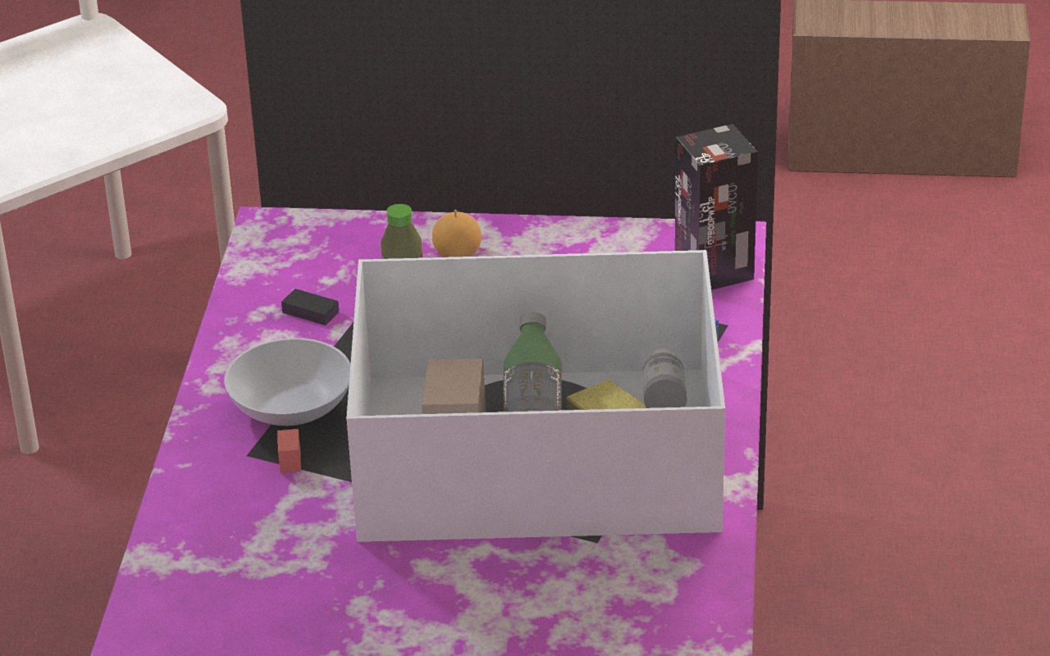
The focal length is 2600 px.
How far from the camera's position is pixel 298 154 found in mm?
3546

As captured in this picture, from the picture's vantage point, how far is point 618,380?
120.83 inches

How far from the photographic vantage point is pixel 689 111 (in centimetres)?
344.9

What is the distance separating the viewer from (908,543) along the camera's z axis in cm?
376.4

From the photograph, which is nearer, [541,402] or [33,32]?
[541,402]

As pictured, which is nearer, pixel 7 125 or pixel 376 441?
pixel 376 441

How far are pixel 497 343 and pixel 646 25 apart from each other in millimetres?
557

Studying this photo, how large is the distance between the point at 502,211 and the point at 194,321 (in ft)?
2.874

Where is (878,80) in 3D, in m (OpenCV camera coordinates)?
(0.606, -0.425, 4.464)

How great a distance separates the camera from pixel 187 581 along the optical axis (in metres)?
2.800

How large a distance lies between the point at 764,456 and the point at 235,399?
104.6 centimetres

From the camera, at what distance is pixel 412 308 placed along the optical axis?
3.027 m

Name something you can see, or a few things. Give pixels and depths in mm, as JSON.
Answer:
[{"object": "box", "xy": [718, 202], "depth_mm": 3147}, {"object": "bottle", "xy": [664, 380], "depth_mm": 2893}]

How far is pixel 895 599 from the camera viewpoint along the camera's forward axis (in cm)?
366.7

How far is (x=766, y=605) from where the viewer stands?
3.663 meters

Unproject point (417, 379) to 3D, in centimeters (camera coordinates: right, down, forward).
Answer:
(-12.8, 6.1, 308.1)

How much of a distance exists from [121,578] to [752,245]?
0.900 meters

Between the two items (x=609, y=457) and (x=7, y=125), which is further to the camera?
(x=7, y=125)
